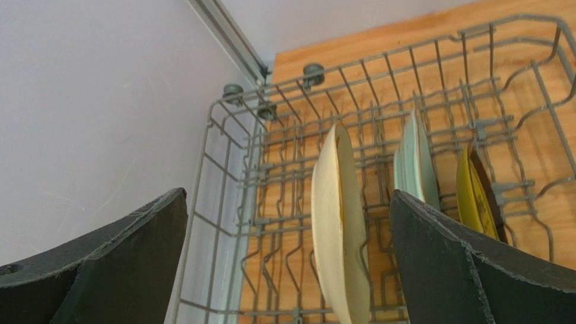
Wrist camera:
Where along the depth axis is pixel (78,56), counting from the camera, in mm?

395 mm or so.

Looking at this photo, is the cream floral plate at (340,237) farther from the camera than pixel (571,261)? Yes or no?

no

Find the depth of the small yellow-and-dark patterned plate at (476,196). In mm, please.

I'd estimate 298 mm.

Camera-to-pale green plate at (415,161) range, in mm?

Looks like 277 mm.

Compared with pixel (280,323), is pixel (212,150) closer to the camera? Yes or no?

no

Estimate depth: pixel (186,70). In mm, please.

Somewhere near 551 mm.

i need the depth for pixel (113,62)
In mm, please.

It's about 435 mm away.

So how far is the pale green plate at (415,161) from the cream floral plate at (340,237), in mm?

It's about 77 mm.

